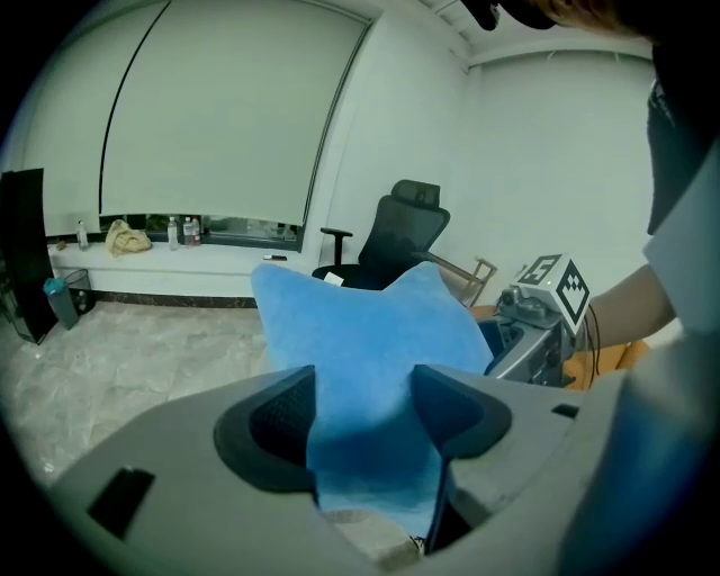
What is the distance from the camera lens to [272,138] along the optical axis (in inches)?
31.90

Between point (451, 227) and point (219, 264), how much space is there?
1.710 m

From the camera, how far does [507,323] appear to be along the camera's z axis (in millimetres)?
176

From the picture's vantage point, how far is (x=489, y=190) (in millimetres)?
985

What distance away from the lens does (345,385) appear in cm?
10.2

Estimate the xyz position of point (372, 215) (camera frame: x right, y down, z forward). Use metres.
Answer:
(0.063, -0.502, 1.177)

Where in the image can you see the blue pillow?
(361, 327)

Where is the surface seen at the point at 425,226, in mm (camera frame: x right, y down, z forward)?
(389, -368, 1011)

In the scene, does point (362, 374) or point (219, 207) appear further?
point (219, 207)

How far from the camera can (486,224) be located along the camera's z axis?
1.034 m

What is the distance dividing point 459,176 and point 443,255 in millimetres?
711

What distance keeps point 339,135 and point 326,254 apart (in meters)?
0.789

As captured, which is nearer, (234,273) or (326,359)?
(326,359)

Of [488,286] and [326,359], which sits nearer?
[326,359]

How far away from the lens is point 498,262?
37.96 inches

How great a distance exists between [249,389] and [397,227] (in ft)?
3.766

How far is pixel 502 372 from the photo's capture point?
0.111 metres

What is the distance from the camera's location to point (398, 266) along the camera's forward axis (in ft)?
3.533
